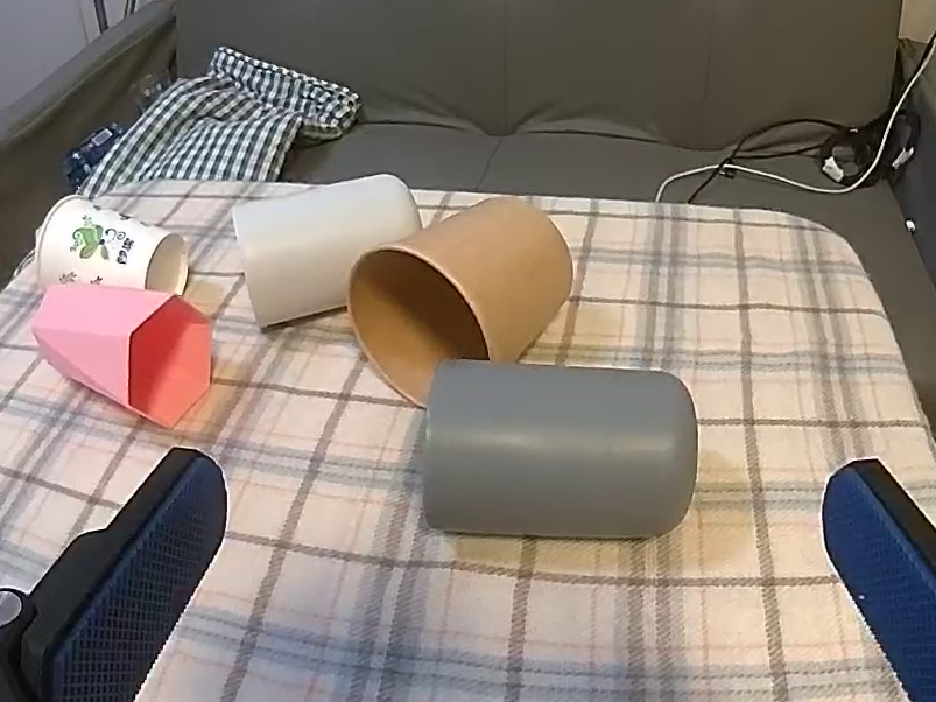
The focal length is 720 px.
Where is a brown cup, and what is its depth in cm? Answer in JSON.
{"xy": [466, 290], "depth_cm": 30.0}
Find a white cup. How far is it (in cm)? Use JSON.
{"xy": [84, 243], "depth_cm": 36.2}
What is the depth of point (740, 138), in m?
1.010
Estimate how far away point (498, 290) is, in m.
0.317
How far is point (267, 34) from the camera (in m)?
1.053
